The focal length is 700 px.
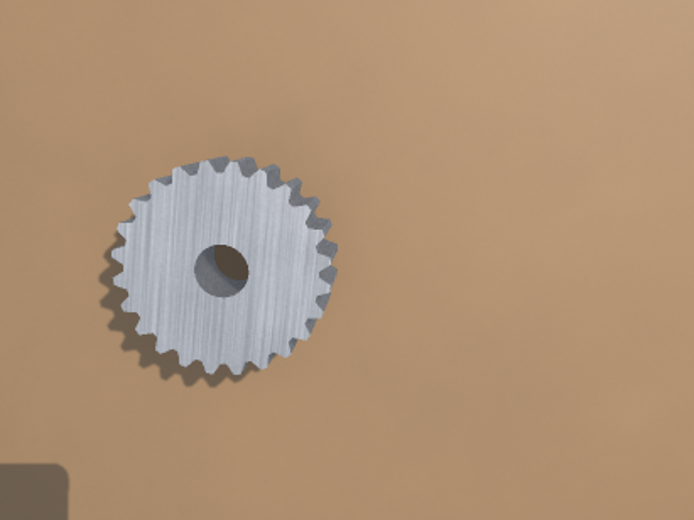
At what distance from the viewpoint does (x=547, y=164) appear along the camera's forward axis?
17.9cm

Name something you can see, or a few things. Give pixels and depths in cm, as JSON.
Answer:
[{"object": "gear", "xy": [193, 279], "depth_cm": 17.4}]

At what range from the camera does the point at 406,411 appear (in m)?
0.20

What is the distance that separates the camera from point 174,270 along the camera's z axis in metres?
0.17

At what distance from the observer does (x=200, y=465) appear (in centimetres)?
20.4

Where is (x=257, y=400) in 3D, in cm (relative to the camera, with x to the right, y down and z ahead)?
(-2.5, 4.0, 19.9)

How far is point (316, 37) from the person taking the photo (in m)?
0.18

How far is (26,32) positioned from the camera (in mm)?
183

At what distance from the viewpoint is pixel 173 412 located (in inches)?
7.93

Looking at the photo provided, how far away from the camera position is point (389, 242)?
0.613 feet

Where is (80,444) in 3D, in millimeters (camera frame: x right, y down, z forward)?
(-76, 53, 206)
